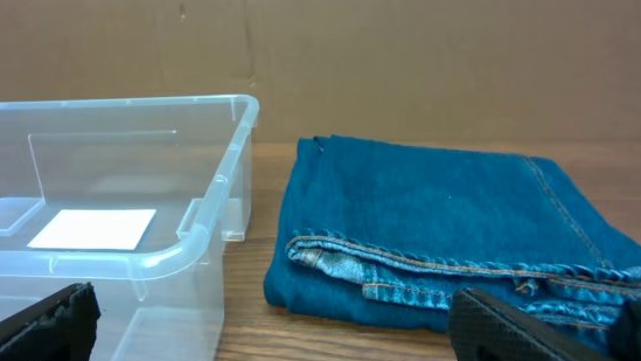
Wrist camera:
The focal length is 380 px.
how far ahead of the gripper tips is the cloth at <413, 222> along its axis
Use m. 0.219 m
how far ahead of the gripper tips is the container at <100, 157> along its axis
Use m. 0.355 m
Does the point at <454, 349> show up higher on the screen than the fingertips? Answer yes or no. No
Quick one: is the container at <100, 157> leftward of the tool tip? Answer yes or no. Yes
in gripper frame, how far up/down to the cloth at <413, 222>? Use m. Down by 0.116 m
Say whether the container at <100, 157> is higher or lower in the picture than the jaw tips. Higher
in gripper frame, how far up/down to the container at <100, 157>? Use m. Down by 0.111 m
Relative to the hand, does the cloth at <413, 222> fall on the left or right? Right
